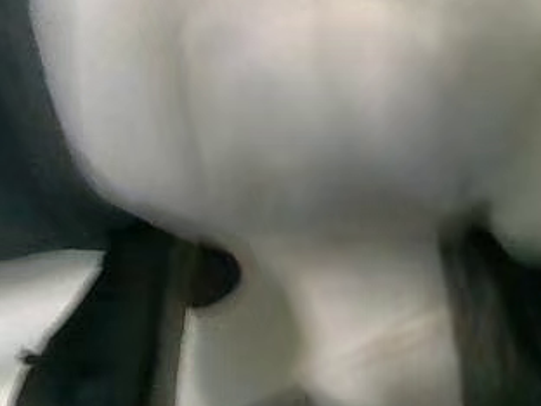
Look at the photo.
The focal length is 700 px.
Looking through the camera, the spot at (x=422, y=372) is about 10.9 centimeters away.
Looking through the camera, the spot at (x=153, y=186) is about 8.4 centimeters away.
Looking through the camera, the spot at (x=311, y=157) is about 7.9 centimeters away.
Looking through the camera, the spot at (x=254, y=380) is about 12.0 centimeters away.
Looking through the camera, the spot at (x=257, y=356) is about 11.6 centimeters away.
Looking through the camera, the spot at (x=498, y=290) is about 7.6 centimeters away.
